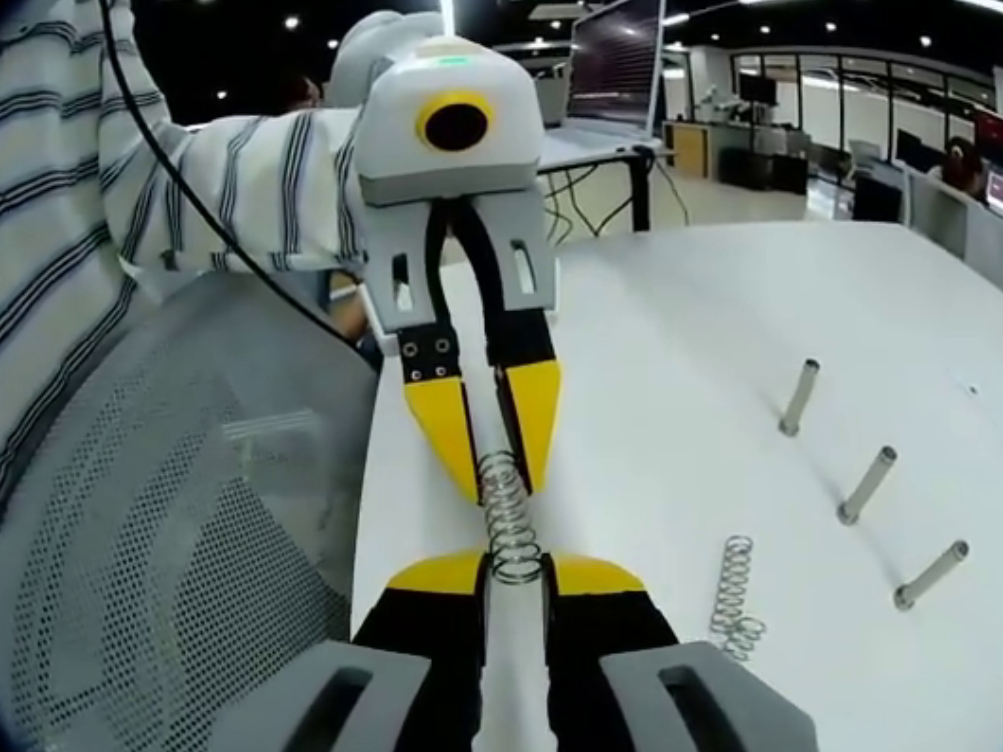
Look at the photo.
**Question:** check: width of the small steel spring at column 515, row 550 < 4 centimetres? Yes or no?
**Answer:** Yes.

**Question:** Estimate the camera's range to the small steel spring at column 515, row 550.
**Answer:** 12.3 centimetres.

